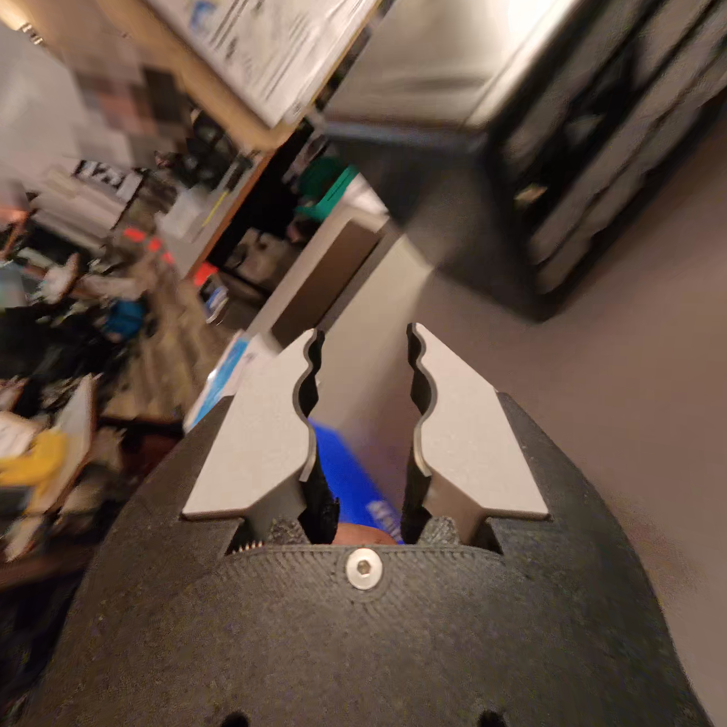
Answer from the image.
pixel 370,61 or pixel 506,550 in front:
pixel 506,550
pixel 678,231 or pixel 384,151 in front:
pixel 384,151
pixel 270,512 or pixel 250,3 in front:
pixel 270,512
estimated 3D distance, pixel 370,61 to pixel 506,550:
29.1 cm
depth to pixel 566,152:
19.6 cm
